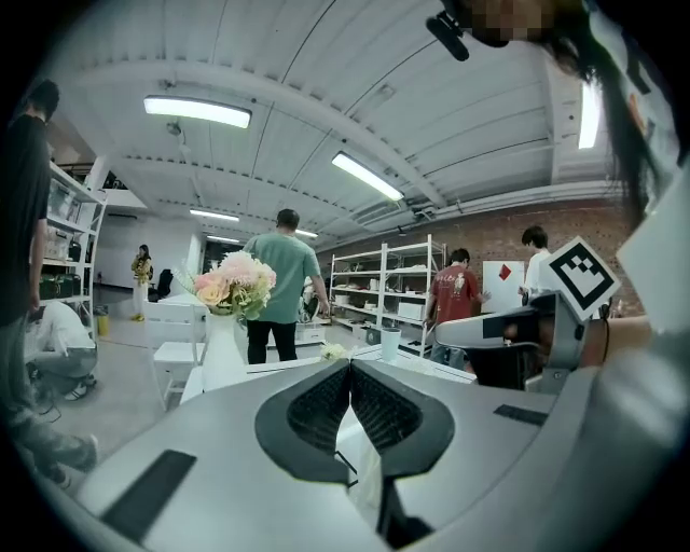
Where in the image can you see the pink bouquet? If something is missing from the image, reply "unknown".
(232, 286)
